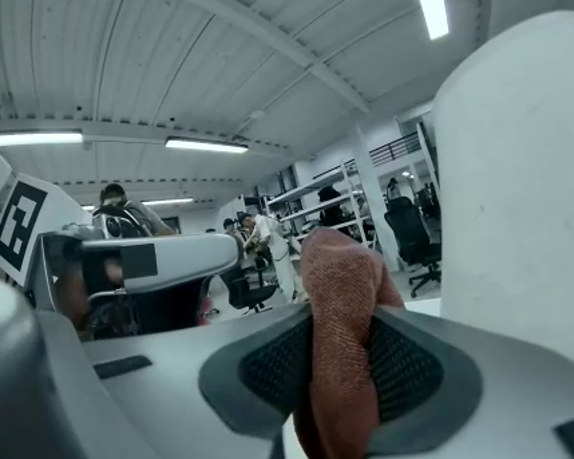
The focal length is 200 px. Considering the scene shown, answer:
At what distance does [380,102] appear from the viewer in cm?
269.2

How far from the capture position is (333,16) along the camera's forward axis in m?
1.259

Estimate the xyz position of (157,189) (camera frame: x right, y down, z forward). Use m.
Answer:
(-2.893, -0.801, 4.272)

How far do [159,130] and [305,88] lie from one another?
2096 millimetres

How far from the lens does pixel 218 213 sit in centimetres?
550.8

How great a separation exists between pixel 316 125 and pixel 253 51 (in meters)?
1.994

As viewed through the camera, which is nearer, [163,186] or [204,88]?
[204,88]

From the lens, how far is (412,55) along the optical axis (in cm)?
170.3

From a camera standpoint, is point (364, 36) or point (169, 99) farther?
point (169, 99)

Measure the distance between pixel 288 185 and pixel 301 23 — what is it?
14.648 feet

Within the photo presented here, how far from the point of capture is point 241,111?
8.764 ft

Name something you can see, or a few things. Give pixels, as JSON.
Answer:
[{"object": "shade", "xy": [566, 204]}, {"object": "cloth", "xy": [341, 364]}]

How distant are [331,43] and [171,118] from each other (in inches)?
86.84

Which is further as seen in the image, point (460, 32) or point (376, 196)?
point (376, 196)

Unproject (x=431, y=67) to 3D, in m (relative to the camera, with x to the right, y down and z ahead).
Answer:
(1.990, -2.387, 1.887)

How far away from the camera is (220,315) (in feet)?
12.473

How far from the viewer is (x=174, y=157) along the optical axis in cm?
342.2

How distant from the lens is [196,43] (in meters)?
1.423
